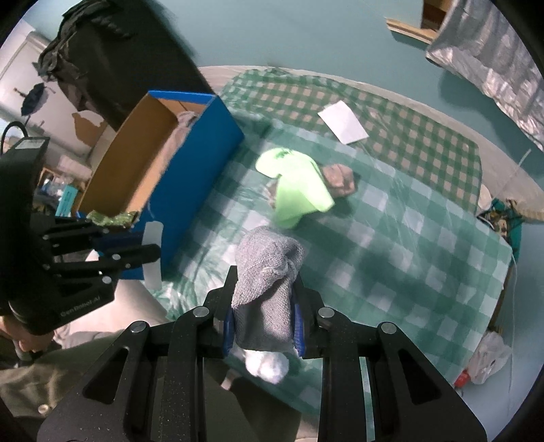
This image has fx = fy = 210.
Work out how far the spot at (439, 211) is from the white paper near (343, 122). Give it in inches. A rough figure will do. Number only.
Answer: 21
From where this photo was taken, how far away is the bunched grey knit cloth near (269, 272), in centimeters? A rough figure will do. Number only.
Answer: 9
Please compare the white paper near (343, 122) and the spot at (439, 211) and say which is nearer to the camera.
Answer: spot at (439, 211)
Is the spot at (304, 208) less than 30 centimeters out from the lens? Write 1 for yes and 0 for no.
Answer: 1
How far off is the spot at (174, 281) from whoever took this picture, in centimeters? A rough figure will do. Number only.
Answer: 32
